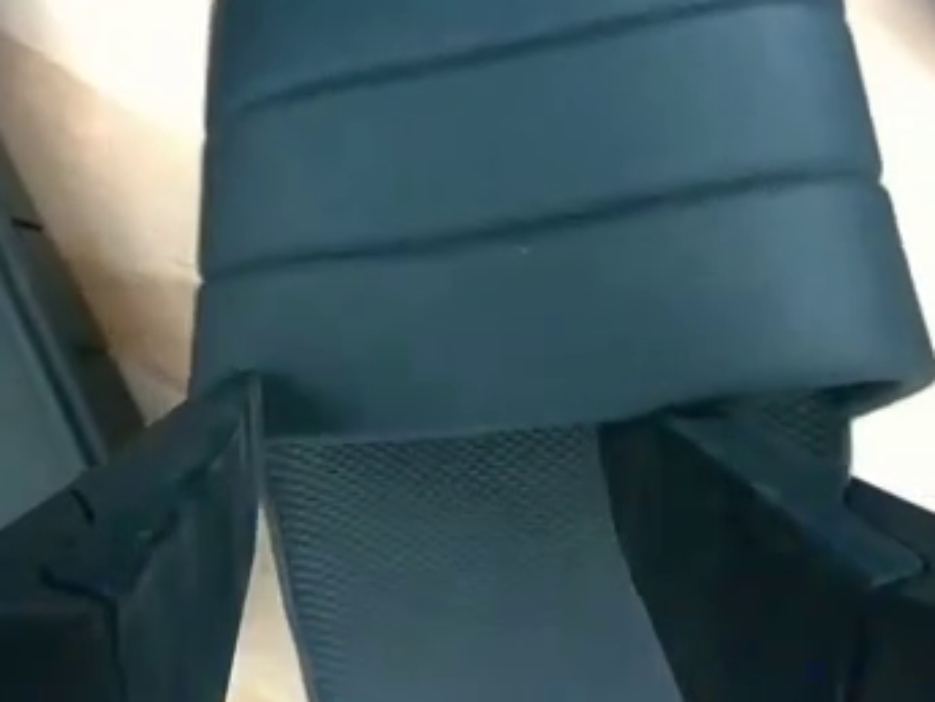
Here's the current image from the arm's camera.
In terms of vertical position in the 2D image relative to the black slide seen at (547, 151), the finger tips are further down.
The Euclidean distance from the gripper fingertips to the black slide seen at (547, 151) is 3.3 centimetres.
